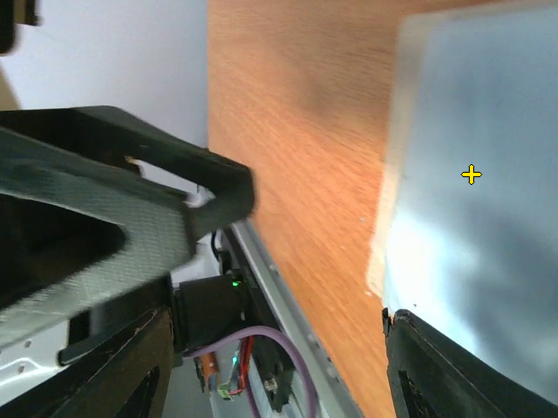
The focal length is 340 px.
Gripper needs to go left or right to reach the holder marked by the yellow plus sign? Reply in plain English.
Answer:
To line up with the holder marked by the yellow plus sign, the gripper must shift right.
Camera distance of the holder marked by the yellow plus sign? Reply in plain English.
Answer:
The holder marked by the yellow plus sign appears at a camera distance of 3.9 inches.
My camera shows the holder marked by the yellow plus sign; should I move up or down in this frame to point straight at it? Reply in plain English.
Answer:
In this camera frame, the fingers aim at the holder marked by the yellow plus sign once they move up.
